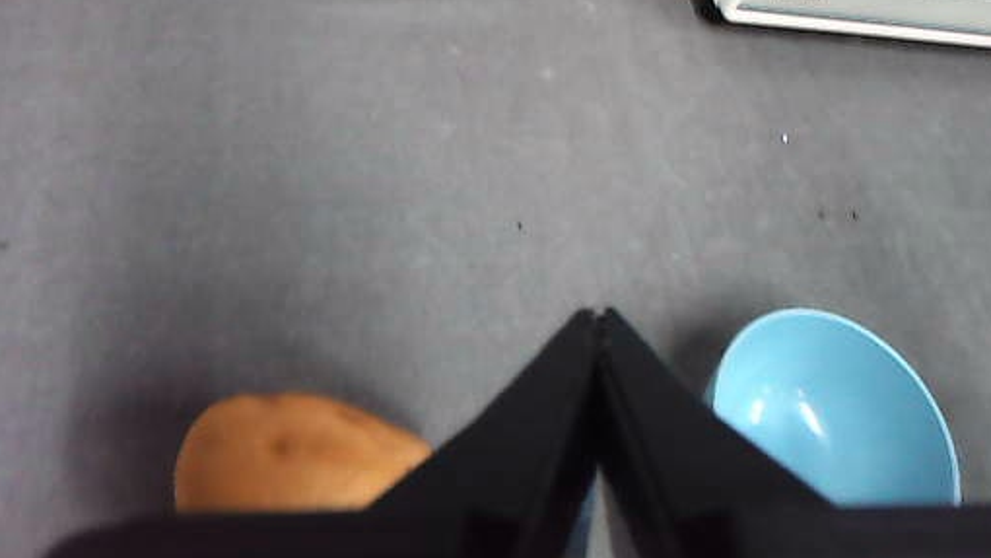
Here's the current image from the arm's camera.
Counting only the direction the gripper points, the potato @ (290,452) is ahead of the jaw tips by 136 millimetres.
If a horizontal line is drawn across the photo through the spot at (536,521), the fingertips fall above it.
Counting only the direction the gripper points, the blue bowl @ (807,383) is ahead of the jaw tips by 261 millimetres.
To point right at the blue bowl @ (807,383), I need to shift 102 millimetres right and 182 millimetres down.
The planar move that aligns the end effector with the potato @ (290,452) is 102 millimetres left and 122 millimetres down.
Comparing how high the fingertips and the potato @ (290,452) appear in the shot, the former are higher.
